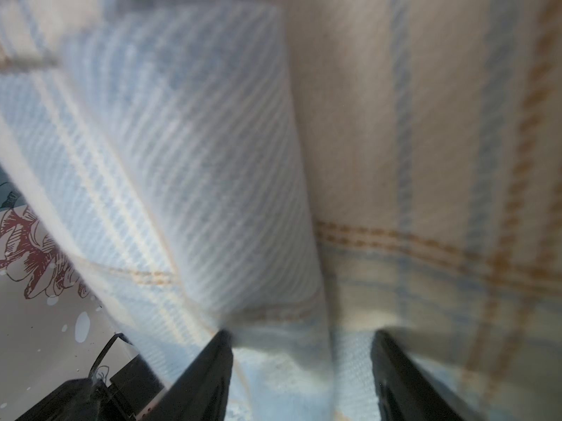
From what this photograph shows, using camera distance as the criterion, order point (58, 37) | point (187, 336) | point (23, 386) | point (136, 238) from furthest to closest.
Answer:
point (23, 386), point (187, 336), point (136, 238), point (58, 37)

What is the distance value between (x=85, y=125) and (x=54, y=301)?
66.6cm

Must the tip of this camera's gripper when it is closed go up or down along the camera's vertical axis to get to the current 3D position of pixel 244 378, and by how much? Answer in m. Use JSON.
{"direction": "down", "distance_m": 0.019}

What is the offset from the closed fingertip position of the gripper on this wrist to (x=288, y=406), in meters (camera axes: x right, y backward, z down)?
(-0.005, -0.007, 0.029)

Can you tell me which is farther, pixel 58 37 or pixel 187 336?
pixel 187 336

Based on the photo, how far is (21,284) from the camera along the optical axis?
1.645 feet

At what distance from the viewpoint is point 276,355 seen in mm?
86

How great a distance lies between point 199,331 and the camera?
0.105m

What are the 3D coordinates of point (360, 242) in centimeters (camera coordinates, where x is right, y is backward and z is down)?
(2.3, -6.5, 0.8)

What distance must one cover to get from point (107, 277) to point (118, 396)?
0.348 meters

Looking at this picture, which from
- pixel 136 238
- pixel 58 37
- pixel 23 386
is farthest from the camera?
pixel 23 386

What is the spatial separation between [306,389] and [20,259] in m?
0.647

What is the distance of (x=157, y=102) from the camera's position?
0.159 feet

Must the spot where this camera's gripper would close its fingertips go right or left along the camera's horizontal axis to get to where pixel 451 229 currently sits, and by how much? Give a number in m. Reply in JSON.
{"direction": "right", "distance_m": 0.029}

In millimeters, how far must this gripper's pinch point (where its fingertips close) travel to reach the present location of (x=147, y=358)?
103

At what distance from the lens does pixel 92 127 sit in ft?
0.215

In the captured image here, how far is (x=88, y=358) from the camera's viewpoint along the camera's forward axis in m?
0.600

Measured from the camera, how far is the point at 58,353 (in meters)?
0.556

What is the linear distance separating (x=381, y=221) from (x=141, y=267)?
85 mm

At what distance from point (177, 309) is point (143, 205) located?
5.1cm

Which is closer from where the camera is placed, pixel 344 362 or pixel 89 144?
pixel 89 144

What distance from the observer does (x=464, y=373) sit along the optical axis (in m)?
0.065

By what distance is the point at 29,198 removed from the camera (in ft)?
0.323

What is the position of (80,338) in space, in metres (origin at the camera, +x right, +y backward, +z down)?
(-0.455, -0.583, 0.271)

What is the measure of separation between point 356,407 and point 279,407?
3.3 centimetres

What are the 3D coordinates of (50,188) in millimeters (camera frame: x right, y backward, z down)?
(-77, -86, -7)

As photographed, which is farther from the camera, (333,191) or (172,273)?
(172,273)
